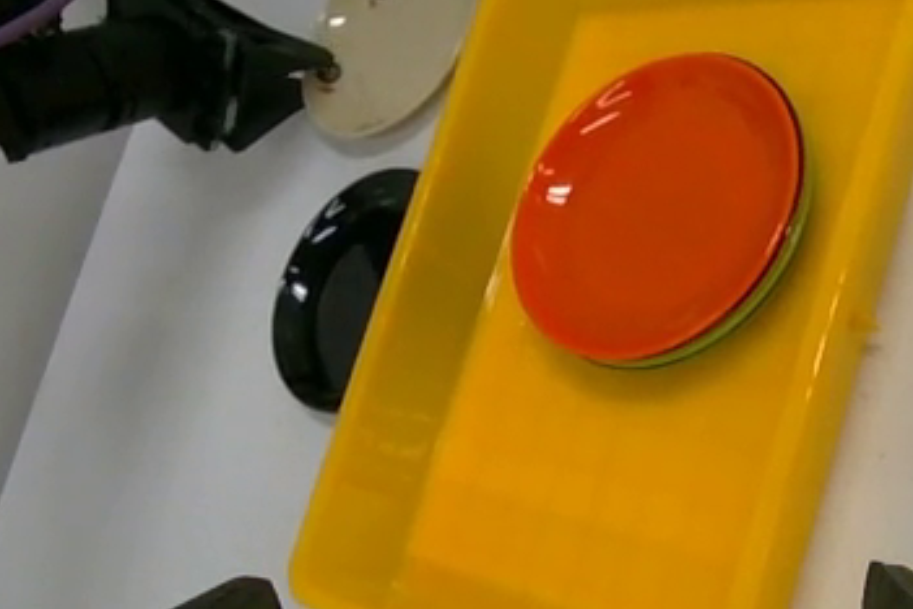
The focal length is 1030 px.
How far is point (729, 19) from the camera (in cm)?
51.1
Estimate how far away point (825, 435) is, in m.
0.40
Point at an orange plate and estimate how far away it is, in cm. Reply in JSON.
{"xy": [661, 193], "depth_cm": 48.0}
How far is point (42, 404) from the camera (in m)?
0.79
